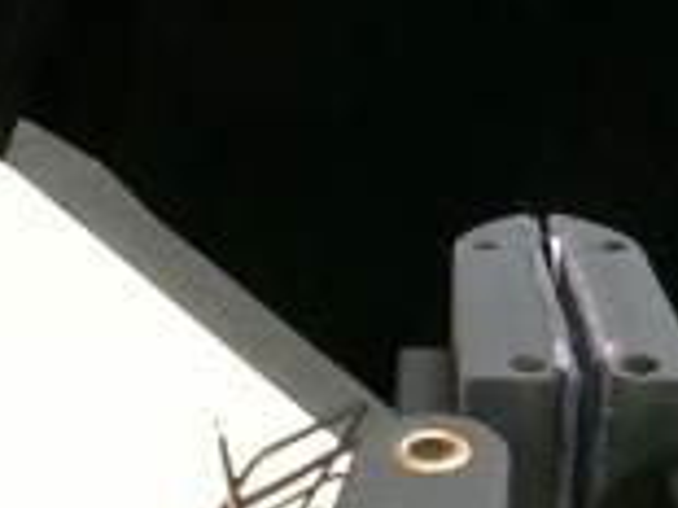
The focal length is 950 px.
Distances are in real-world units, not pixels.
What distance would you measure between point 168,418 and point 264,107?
3.703 feet

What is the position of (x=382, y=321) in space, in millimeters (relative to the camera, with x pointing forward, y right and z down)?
(1544, 75, 109)

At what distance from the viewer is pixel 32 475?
440 millimetres

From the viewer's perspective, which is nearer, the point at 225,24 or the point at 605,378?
the point at 605,378

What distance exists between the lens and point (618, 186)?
127.3cm

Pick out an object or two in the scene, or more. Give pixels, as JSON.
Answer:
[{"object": "wire basket", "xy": [273, 505]}]

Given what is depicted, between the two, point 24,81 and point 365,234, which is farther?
point 24,81

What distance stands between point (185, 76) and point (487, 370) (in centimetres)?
164.7

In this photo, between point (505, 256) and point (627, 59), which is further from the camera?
point (627, 59)

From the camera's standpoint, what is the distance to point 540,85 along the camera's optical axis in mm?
1313

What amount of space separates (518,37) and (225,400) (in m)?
0.919

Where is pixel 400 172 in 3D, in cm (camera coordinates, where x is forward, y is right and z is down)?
(147.2, 9.8, -12.6)

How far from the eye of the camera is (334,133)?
152.7 centimetres

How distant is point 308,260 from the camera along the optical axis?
5.269 feet

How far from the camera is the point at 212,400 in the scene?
1.789 ft

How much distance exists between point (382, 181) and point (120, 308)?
942mm

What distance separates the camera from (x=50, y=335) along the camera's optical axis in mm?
533

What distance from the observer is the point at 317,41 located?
1511 mm
